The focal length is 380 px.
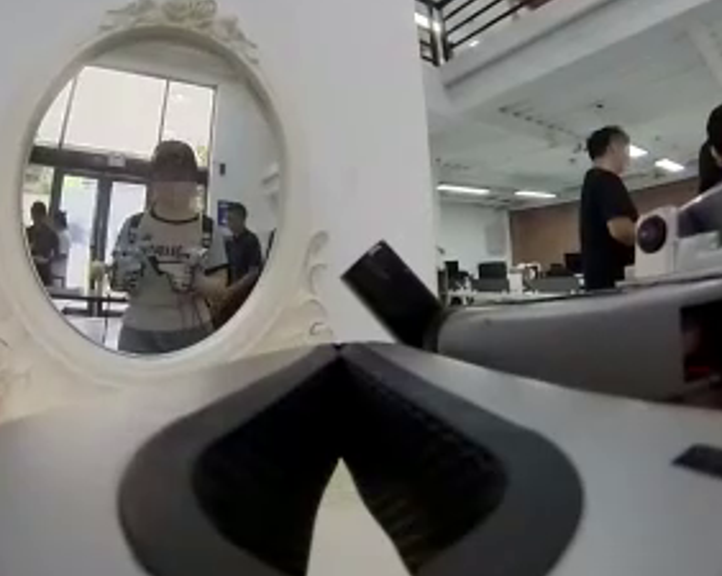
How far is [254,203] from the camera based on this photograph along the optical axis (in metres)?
0.695

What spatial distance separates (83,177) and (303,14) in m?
0.614

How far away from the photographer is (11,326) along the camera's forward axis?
0.446 metres

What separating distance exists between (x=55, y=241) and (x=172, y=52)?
399mm

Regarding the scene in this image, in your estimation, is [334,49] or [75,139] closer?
[75,139]

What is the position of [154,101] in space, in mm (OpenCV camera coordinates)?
(-374, -321, 574)

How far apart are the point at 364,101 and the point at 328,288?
17.80 inches

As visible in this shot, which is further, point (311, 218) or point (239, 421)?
point (311, 218)

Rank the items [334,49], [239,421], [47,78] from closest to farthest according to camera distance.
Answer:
[239,421] → [47,78] → [334,49]

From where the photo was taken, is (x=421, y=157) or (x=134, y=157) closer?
(x=134, y=157)

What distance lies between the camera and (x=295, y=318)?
706mm

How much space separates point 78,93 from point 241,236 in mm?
392

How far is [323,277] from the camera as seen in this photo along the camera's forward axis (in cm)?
74.5

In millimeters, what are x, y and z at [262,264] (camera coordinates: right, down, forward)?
(-180, -38, 704)

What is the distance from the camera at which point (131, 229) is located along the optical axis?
573mm

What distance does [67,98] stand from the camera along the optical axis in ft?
1.569

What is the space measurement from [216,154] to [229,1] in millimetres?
345

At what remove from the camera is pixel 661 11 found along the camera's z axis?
170.4cm

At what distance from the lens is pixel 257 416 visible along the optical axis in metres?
0.083

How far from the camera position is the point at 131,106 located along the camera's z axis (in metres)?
0.550

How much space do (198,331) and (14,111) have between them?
0.472 m

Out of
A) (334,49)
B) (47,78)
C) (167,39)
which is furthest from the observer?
(334,49)

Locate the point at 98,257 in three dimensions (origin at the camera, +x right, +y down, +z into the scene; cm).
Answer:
(-41.7, -2.7, 54.2)
